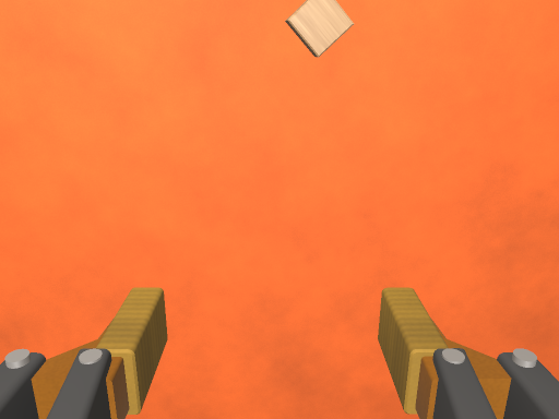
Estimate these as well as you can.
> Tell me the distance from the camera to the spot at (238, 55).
0.318 m
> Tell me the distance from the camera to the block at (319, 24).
0.296 m
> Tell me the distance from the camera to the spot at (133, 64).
0.314 m
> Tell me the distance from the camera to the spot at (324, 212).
0.363 m
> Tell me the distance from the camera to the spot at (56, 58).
0.309 m
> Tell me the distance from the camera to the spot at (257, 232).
0.365 m
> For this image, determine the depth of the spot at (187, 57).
0.315 m
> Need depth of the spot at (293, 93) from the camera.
0.329 m
